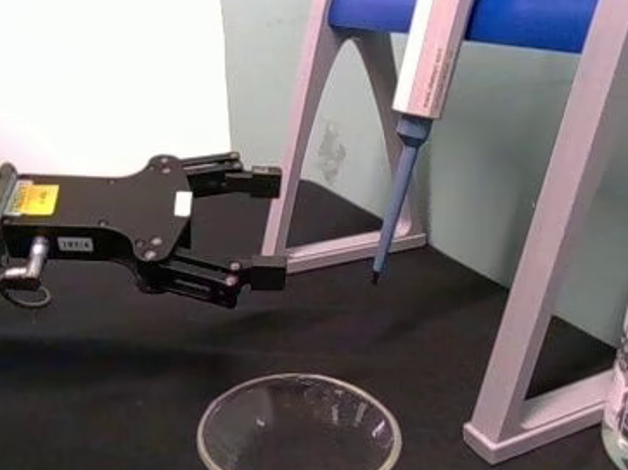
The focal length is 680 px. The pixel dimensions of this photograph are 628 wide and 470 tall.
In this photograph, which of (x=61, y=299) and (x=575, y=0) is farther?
(x=61, y=299)

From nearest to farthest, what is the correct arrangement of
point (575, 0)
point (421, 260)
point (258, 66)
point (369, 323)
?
1. point (575, 0)
2. point (369, 323)
3. point (421, 260)
4. point (258, 66)

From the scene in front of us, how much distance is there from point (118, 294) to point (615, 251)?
37.7 cm

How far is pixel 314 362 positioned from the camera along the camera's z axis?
0.457m

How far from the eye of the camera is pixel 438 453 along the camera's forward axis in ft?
1.196

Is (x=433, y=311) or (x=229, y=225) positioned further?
(x=229, y=225)

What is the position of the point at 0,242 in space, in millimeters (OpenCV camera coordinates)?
(-162, 4, 348)

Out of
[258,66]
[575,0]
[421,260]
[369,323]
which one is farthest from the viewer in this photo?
[258,66]

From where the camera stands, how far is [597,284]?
0.477 meters

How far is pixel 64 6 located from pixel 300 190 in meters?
0.460

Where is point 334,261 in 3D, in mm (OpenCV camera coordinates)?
(18, 25, 616)

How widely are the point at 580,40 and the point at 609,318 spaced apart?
0.218 m

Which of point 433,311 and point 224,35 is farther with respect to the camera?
point 224,35

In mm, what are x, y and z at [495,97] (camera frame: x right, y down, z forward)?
(143, -107, 552)

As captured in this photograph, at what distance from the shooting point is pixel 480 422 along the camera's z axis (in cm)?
36.4

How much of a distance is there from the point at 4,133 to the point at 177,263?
0.807 metres

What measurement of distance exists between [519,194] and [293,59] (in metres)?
0.421

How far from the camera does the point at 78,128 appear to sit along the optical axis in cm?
105.7

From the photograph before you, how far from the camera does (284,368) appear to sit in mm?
447

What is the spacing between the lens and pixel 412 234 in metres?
0.651

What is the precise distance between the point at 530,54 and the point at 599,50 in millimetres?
207

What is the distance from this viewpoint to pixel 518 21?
36.7 cm

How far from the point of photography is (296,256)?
60.2cm
